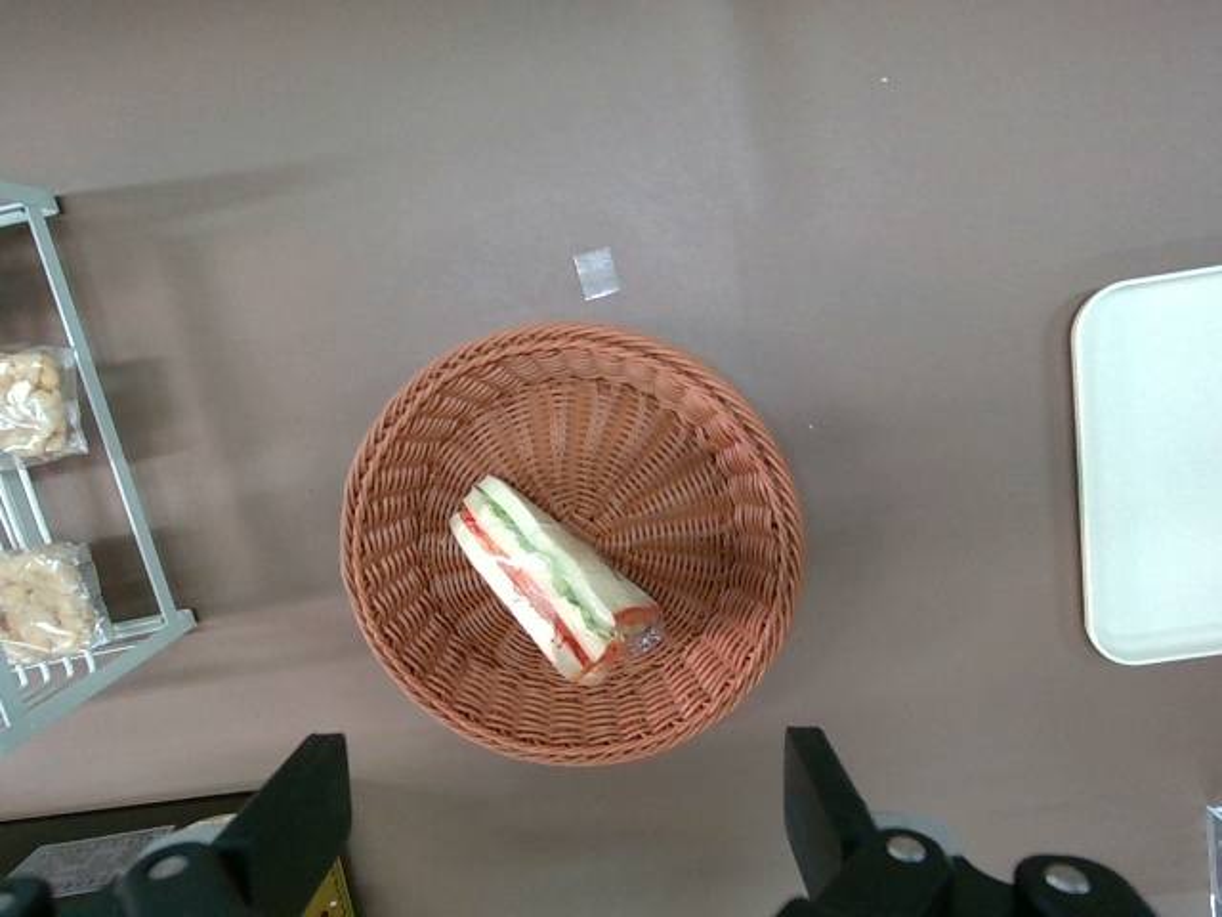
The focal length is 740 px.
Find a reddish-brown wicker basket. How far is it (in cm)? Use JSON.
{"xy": [724, 440], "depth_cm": 47.3}
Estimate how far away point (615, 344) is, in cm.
44.7
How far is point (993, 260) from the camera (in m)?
0.480
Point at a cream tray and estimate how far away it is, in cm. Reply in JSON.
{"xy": [1154, 480], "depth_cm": 49.8}
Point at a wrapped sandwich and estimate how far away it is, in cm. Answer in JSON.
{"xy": [554, 583], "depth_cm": 43.1}
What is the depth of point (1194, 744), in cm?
53.6
